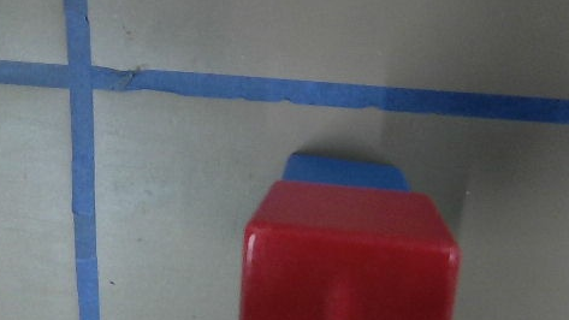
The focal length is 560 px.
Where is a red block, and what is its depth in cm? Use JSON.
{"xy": [350, 272], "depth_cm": 12.5}
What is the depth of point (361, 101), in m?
0.23
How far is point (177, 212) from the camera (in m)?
0.25
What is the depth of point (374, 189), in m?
0.17
